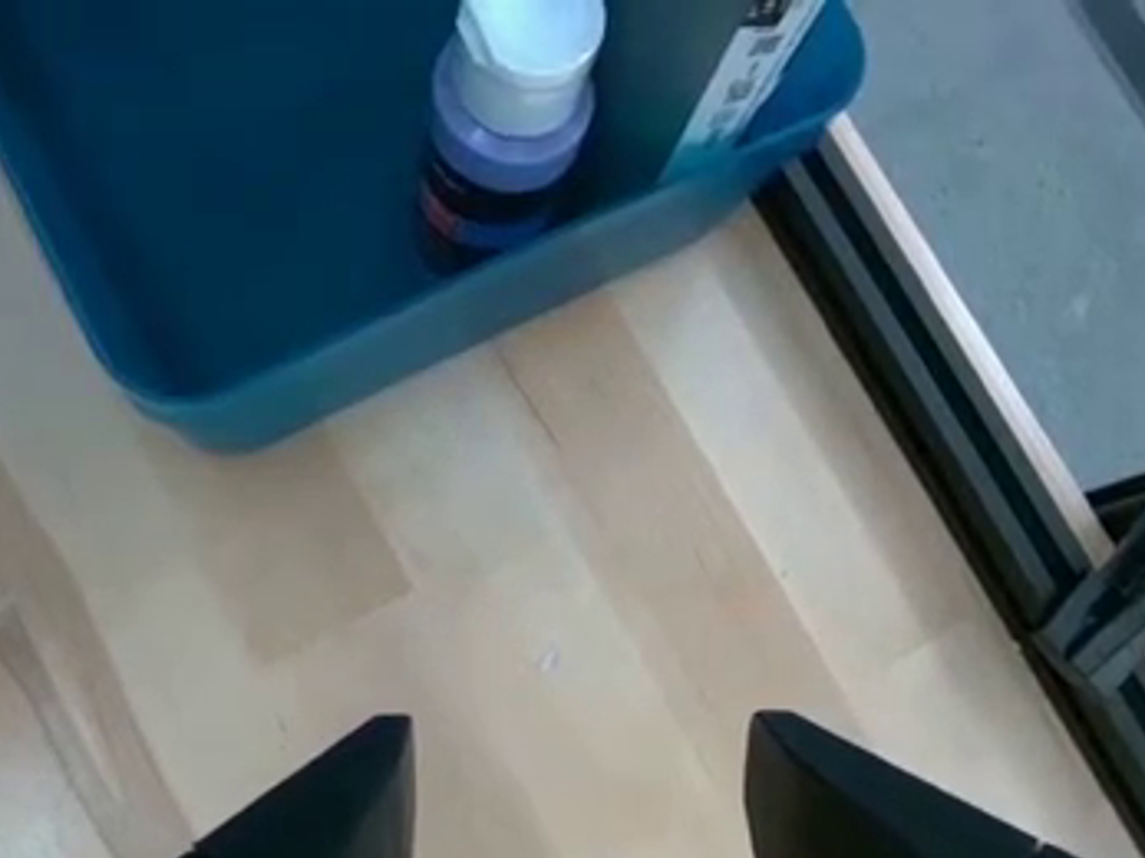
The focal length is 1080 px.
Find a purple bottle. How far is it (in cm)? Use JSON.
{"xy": [513, 70], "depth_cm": 19.5}
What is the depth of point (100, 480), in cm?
26.9
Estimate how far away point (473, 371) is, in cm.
28.8
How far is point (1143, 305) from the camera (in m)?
1.303
